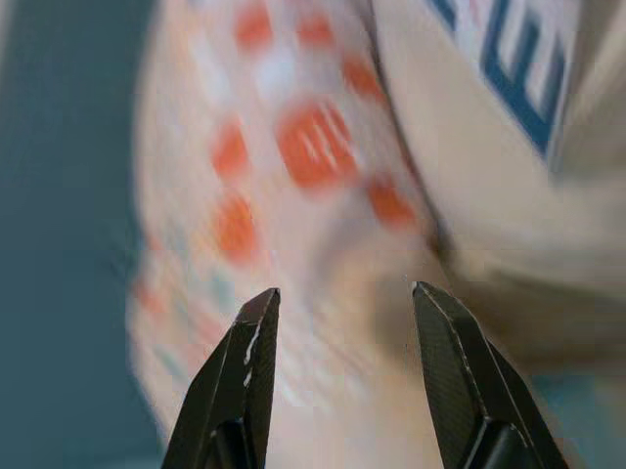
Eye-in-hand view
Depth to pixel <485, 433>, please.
6.9 centimeters

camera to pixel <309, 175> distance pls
17.6 centimeters

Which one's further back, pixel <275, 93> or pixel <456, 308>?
pixel <275, 93>

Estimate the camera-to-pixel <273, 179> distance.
17.9 centimeters

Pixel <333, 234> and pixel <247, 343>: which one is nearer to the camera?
pixel <247, 343>

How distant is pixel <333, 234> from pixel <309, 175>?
3.0 centimeters

